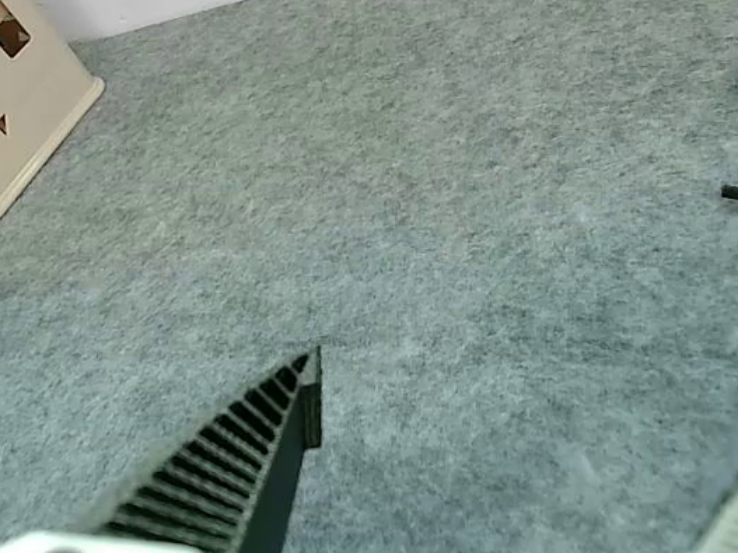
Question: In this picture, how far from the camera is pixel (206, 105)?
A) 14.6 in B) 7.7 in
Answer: A

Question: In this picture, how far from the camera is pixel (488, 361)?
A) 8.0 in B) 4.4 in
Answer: A

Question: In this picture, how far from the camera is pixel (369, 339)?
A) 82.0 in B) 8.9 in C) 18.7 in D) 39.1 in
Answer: B

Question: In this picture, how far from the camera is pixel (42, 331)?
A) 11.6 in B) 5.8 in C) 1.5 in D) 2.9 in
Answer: A

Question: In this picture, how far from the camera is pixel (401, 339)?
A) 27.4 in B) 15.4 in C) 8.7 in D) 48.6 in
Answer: C

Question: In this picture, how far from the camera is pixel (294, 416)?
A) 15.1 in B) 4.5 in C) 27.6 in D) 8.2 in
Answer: B

